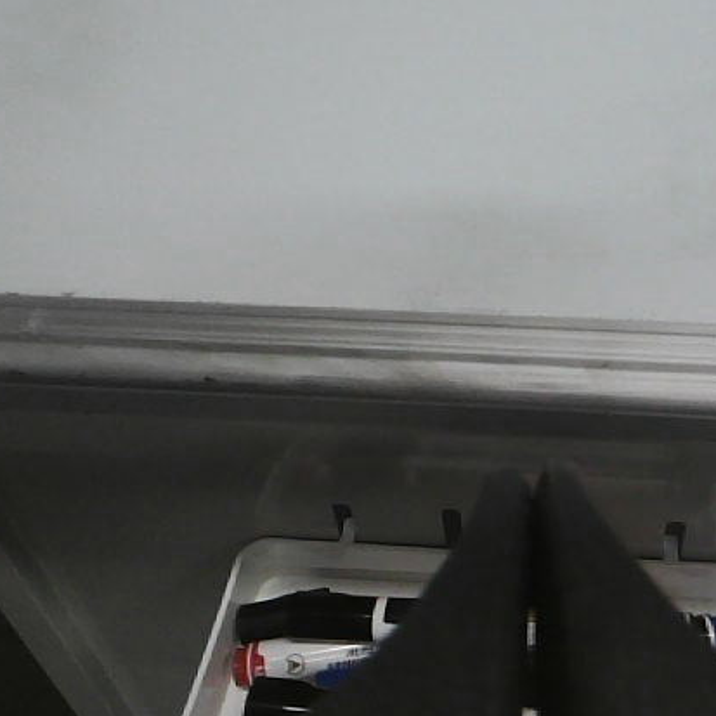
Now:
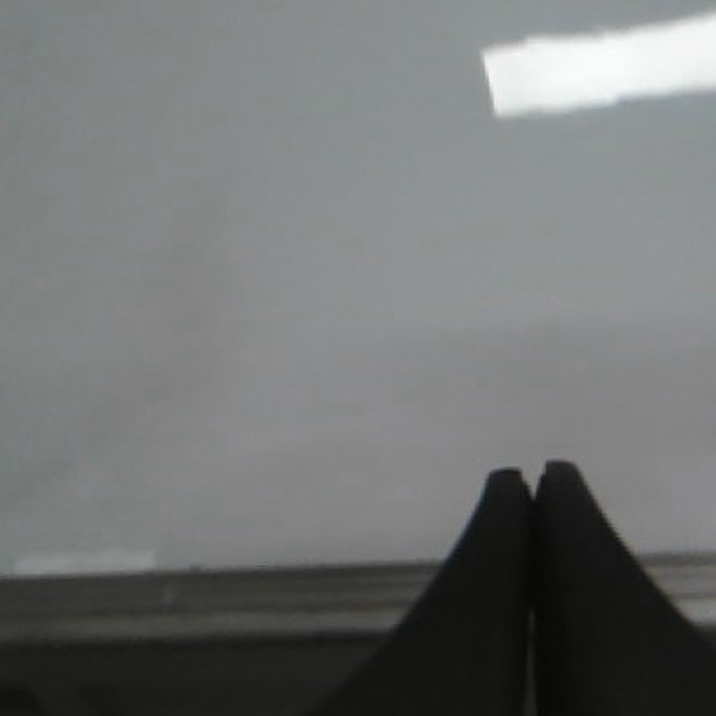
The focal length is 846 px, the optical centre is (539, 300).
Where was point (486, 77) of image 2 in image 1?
out of view
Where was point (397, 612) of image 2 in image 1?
[300, 358]
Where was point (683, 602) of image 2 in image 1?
[618, 374]
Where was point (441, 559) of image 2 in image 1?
[356, 307]
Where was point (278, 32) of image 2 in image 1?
out of view
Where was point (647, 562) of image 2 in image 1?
[585, 329]
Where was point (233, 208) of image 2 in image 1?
out of view
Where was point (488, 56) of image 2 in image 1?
out of view
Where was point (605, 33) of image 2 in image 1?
out of view
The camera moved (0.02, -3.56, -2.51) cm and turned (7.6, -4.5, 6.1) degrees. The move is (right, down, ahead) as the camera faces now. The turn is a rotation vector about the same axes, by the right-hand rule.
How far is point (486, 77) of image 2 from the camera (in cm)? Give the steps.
Same point in image 1: out of view, so can't triangulate
Depth ~ 24.8 cm
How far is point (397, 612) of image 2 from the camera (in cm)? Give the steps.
Same point in image 1: (300, 358)
Lens distortion: small
Corrected for the turn = (300, 358) rotated by (-7.6, 4.5, -6.1) degrees = (380, 492)
Parallax in y = 492 - 612 = -120 px
Pixels from centre = 492 - 300 = 192 px
Depth = (focal length * move down - pixels from centre * move ahead) / parallax = (846 * (-3.56) - 192 * (-2.51)) / (-120) = (-3011.76 - (-481.92)) / (-120) = -2529.84 / (-120) = 21.1 cm
